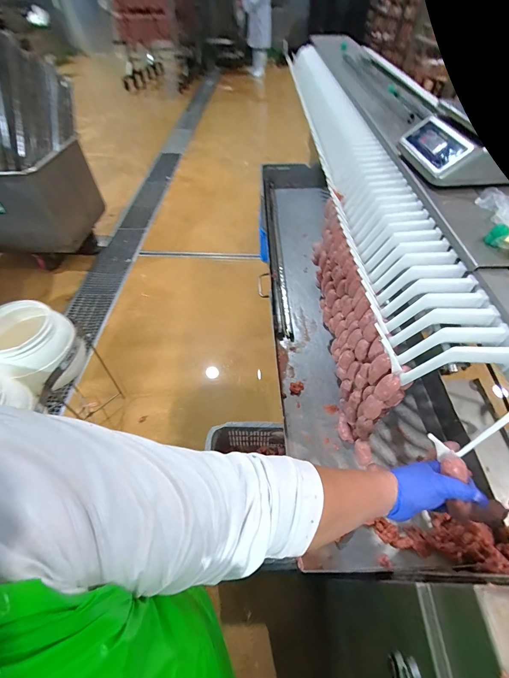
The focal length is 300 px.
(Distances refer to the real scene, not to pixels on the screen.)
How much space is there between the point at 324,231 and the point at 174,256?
1.615m

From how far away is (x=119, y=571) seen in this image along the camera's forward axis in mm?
178

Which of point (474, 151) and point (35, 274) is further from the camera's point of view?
point (35, 274)

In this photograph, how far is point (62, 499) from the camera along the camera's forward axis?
16.0 cm

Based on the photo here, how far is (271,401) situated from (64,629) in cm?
141.7

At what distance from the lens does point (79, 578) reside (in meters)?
0.156

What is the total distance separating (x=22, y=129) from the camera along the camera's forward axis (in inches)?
67.61

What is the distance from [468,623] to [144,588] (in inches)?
16.08

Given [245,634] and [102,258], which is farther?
[102,258]

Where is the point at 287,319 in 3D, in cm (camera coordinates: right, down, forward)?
(10.9, -6.5, 99.7)

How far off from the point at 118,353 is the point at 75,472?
159.8cm

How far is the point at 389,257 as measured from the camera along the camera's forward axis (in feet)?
2.098

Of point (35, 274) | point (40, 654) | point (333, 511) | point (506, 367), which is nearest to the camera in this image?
point (40, 654)

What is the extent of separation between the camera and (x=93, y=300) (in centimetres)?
198.2

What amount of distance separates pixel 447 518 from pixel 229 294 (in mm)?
1691

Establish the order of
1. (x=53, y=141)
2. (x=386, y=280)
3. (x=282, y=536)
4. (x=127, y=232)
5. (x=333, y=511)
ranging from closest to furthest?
(x=282, y=536) → (x=333, y=511) → (x=386, y=280) → (x=53, y=141) → (x=127, y=232)

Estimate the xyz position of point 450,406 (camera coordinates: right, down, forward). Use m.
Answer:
(0.496, 0.171, 0.759)

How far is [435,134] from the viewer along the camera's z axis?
72.2 cm

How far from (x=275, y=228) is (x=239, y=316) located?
0.724m

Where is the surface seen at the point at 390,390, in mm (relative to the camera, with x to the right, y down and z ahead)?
(240, 91, 529)

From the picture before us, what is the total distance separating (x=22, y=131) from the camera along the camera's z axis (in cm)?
172.0

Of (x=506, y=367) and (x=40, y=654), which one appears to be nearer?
(x=40, y=654)

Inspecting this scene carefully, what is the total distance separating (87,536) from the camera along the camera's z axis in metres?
0.166
